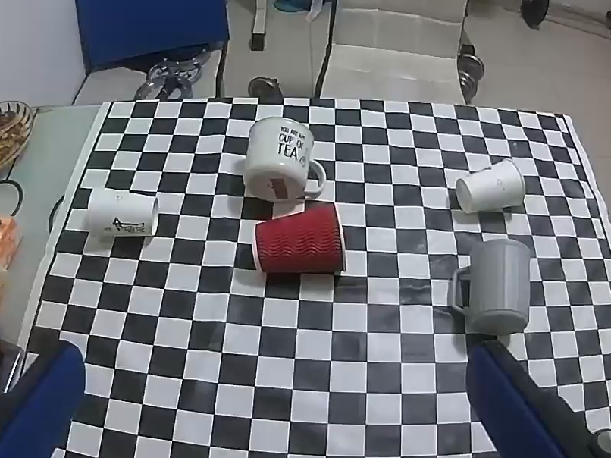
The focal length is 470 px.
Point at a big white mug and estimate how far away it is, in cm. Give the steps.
Location: (279, 169)
Endpoints: (284, 117), (284, 200)
Size in pixels = 200 - 117 = 83 px
True size ~ 11.1 cm
Depth = focal length * true size / size in pixels = 470 * 11.1 / 83 = 62.9 cm
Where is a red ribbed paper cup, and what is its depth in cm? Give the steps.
Location: (305, 241)
Endpoints: (255, 238), (342, 238)
Size in pixels = 342 - 255 = 87 px
True size ~ 10.3 cm
Depth = focal length * true size / size in pixels = 470 * 10.3 / 87 = 55.6 cm
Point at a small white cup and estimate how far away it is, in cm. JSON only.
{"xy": [498, 186], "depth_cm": 59.9}
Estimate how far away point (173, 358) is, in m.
0.529
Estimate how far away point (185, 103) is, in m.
0.776
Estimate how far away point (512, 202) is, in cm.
60.9
